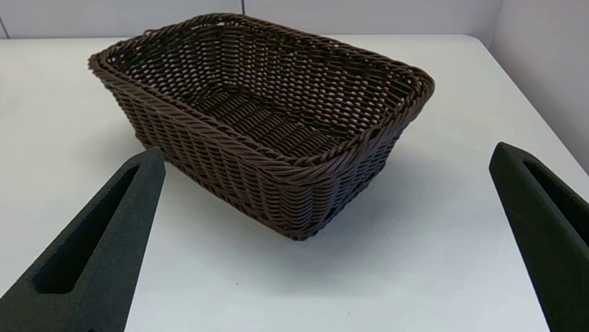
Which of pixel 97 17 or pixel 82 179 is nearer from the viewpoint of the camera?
pixel 82 179

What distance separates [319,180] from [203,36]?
30.1cm

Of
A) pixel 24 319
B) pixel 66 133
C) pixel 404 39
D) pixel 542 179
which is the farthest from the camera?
pixel 404 39

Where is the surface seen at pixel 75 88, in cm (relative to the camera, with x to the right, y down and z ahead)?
(-30.0, -10.5, 58.2)

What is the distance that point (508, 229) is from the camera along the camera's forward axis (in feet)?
1.189

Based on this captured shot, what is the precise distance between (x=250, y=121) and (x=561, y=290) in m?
0.424

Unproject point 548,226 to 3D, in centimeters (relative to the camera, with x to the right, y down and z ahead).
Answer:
(5.6, 1.3, 9.6)

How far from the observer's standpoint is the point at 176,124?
354 mm

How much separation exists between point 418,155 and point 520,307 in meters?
0.184

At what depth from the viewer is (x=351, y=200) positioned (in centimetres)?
38.7

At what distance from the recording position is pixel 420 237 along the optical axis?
0.358 meters

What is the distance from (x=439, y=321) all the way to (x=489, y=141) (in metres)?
0.239

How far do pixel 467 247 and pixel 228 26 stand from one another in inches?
14.13

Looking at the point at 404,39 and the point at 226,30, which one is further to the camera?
the point at 404,39

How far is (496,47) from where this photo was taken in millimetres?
694

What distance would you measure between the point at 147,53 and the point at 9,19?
0.415 m

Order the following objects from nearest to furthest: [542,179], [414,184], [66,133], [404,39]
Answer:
[542,179] < [414,184] < [66,133] < [404,39]

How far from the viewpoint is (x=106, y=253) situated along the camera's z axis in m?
0.083

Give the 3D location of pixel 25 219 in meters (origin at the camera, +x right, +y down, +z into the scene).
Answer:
(-0.246, 0.049, 0.385)

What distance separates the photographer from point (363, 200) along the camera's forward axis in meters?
0.394

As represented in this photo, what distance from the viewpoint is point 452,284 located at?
1.052ft

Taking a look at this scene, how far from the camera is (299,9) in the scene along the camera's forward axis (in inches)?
27.07
